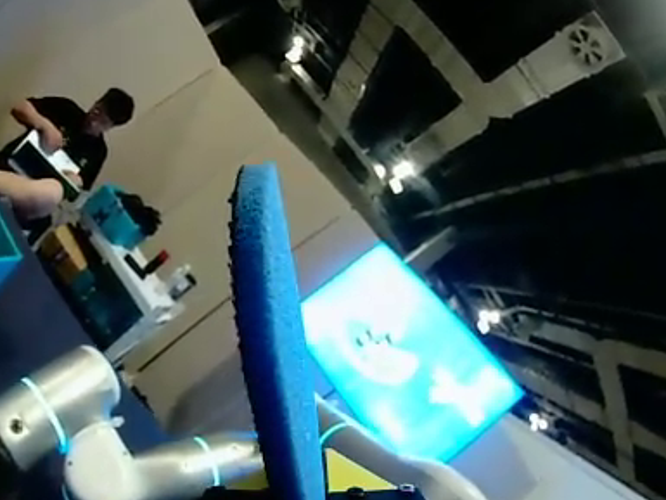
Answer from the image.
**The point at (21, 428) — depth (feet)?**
From the viewpoint of this photo, the point at (21, 428) is 0.8ft away.

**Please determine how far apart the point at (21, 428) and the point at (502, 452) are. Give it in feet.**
In the real scene, the point at (21, 428) and the point at (502, 452) are separated by 8.6ft, point to point.

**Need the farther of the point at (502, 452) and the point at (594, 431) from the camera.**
Out of the point at (502, 452) and the point at (594, 431), the one further from the camera is the point at (594, 431).

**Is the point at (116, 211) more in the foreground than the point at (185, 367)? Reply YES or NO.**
YES

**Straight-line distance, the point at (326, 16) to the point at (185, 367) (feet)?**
The estimated distance from the point at (185, 367) to the point at (326, 16) is 16.7ft.

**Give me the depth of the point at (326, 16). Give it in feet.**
Relative to the camera, the point at (326, 16) sits at a depth of 15.4ft.

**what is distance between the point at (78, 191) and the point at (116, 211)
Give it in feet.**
The straight-line distance between the point at (78, 191) and the point at (116, 211) is 1.0ft.

